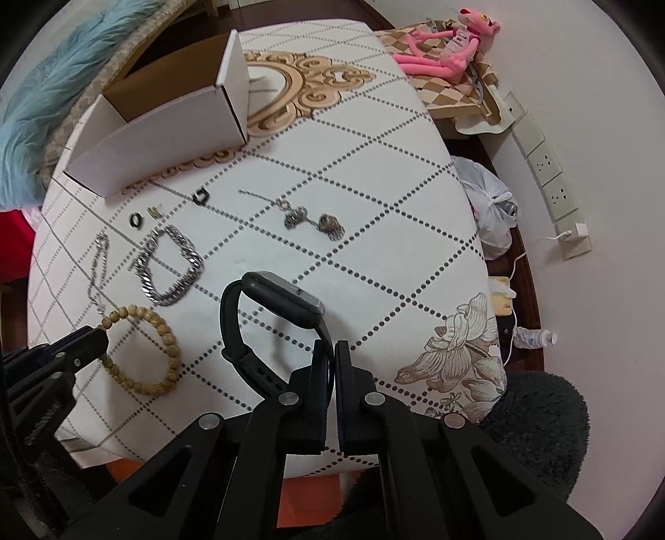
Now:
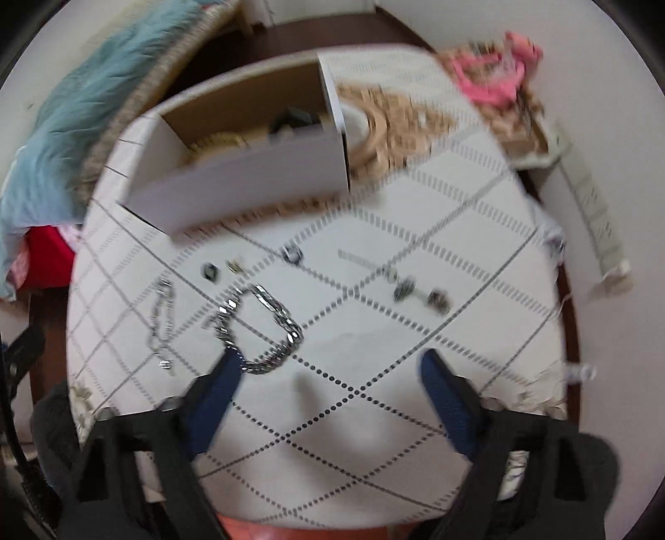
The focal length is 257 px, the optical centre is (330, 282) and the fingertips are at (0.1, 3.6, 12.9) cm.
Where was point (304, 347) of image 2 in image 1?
[204, 276]
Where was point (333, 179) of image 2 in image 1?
[230, 129]
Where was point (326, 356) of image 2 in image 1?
[222, 282]
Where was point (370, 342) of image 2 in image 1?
[261, 267]
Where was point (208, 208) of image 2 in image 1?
[133, 167]
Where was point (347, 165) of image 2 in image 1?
[234, 113]
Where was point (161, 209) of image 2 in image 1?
[96, 174]
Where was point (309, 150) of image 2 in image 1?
[198, 105]
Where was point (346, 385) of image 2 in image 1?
[240, 310]
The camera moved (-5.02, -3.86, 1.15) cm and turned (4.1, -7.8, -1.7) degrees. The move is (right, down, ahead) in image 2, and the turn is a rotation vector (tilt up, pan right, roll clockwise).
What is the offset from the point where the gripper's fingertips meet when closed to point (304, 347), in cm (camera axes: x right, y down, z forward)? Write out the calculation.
Same point in image 1: (204, 276)
Lens distortion: too large to triangulate
Depth by eye ≈ 17.2 cm
Right of the camera ≈ -1.8 cm
Down from the camera ≈ 4.5 cm
Offset = (right, down, depth) − fingertips = (-1.8, 4.5, 17.2) − (0.1, 3.6, 12.9) = (-1.9, 0.9, 4.3) cm
Between the fingers? no
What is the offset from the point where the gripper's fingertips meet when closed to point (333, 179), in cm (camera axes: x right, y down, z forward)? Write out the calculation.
Same point in image 1: (230, 129)
Lens distortion: too large to triangulate
Depth by eye ≈ 17.8 cm
Right of the camera ≈ 0.2 cm
Down from the camera ≈ -7.6 cm
Offset = (right, down, depth) − fingertips = (0.2, -7.6, 17.8) − (0.1, 3.6, 12.9) = (0.1, -11.2, 4.9) cm
Between the fingers? no
